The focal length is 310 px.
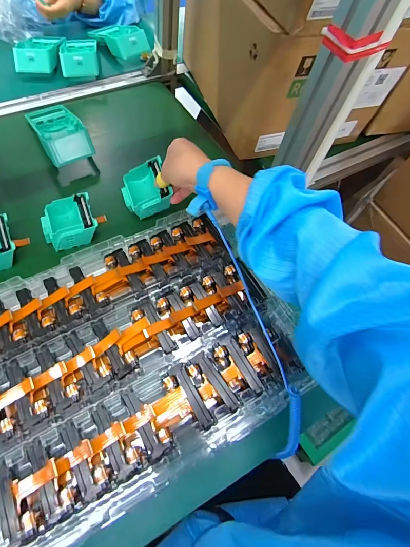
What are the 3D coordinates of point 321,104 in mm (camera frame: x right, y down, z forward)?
(148, -220, 402)

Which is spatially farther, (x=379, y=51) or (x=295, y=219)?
(x=379, y=51)

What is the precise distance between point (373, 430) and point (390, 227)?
759 mm

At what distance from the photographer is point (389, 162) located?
96.5cm

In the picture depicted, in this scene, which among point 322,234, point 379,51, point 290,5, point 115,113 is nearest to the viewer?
point 322,234

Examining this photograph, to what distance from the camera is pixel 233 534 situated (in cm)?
29.7

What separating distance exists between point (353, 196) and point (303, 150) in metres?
0.768

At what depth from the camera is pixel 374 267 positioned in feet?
0.847

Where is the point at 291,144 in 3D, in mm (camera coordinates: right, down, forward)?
(128, -197, 471)

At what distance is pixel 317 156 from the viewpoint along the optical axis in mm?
502

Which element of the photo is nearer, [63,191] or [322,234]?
[322,234]

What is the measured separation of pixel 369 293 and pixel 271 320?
0.172 metres

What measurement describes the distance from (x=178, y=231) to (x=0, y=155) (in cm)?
43.0

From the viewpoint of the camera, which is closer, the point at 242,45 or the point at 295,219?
the point at 295,219

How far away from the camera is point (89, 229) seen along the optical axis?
457 mm

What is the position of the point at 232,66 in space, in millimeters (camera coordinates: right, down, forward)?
(49, -397, 573)

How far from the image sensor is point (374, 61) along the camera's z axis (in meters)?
0.378

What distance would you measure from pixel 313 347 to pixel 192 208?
0.207 meters

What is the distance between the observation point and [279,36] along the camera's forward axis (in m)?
0.447

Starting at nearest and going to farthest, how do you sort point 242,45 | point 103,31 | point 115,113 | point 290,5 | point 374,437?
point 374,437 → point 290,5 → point 242,45 → point 115,113 → point 103,31

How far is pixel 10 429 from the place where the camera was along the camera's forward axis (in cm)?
29.9

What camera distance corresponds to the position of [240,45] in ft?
1.720

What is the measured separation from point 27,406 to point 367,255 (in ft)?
1.149
